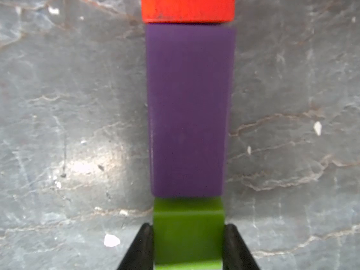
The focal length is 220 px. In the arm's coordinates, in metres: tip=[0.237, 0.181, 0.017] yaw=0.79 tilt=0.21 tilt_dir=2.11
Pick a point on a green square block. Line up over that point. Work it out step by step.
Green square block: pixel (187, 234)
Where the gripper would land: (194, 233)
Error right in the picture ≈ -0.003 m
Error up in the picture ≈ 0.007 m
Picture right, in the arm's axes = (cos(yaw), sin(yaw)) = (cos(0.79), sin(0.79)) = (0.704, 0.710)
Picture up, in the arm's axes = (-sin(yaw), cos(yaw)) = (-0.710, 0.704)
Move = error right · picture right + error up · picture up = -0.003 · (0.704, 0.710) + 0.007 · (-0.710, 0.704) = (-0.007, 0.003) m
Goal = tip + move = (0.237, 0.181) + (-0.007, 0.003) = (0.230, 0.184) m
Length of the move = √((-0.007)² + 0.003²) = 0.008 m
Already lined up (within 0.02 m)? 0.008 < 0.02, so yes
